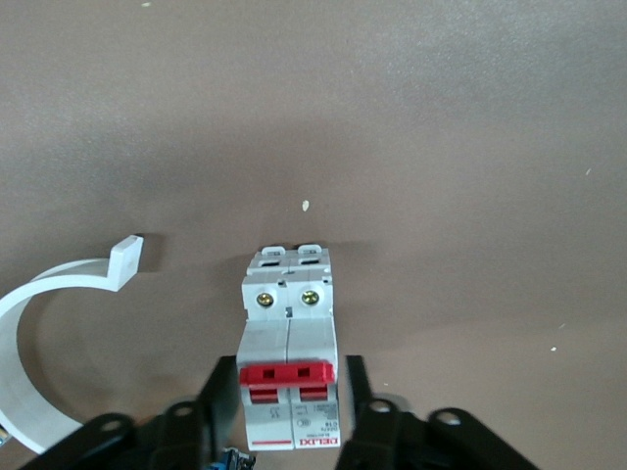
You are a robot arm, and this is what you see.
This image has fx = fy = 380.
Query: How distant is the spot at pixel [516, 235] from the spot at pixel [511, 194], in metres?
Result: 0.022
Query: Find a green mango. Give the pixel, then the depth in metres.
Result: not found
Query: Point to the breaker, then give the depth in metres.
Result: [290, 363], 0.133 meters
